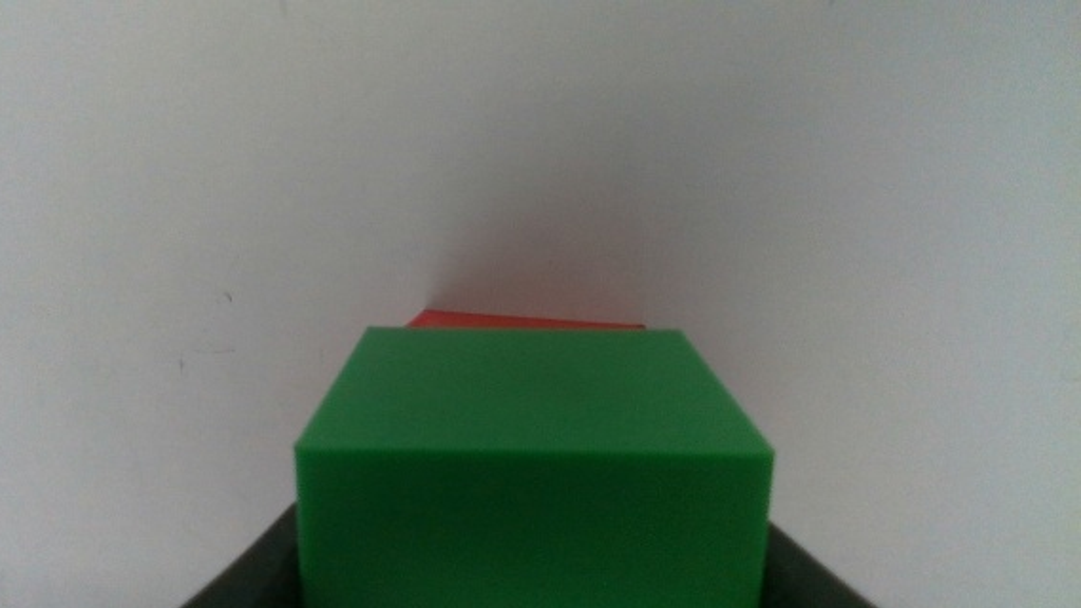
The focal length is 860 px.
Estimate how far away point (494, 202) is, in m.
0.19
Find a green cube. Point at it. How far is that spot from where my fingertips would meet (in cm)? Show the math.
Where the fingertips would meet: at (513, 578), depth ≈ 11.9 cm
Green cube: at (529, 513), depth ≈ 9.7 cm
Ahead = object depth − fingertip depth = 9.7 − 11.9 = -2.2 cm
Right of the fingertips ≈ 0.0 cm
Down from the fingertips ≈ -1.3 cm
Total distance = √(ahead² + right² + down²) = √((-2.2)² + 0.0² + (-1.3)²) = 2.6 cm
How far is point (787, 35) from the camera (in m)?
0.18
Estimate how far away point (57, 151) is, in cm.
19.1
